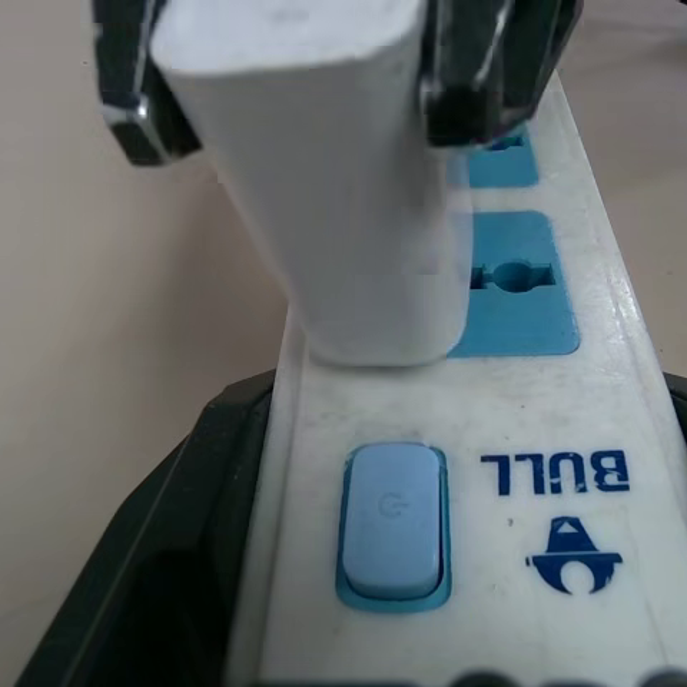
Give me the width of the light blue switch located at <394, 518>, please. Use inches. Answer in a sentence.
The light blue switch located at <394, 518> has a width of 0.5 in.
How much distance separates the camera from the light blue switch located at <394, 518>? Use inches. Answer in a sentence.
The light blue switch located at <394, 518> appears at a camera distance of 2.7 in.
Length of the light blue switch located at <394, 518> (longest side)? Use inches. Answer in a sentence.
In the real world, the longest dimension of the light blue switch located at <394, 518> is about 0.7 in.
